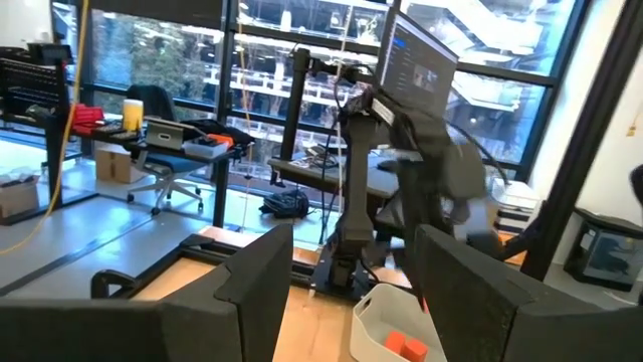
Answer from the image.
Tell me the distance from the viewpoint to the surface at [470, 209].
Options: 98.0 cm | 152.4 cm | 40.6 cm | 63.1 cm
40.6 cm
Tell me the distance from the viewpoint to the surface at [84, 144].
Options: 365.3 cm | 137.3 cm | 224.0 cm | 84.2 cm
365.3 cm
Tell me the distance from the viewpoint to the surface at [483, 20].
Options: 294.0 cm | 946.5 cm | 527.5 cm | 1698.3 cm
294.0 cm
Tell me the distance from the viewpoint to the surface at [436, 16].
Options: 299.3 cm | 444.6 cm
299.3 cm
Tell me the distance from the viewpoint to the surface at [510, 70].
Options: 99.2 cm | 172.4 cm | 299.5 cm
299.5 cm
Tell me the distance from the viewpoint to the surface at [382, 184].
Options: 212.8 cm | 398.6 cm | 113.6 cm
113.6 cm
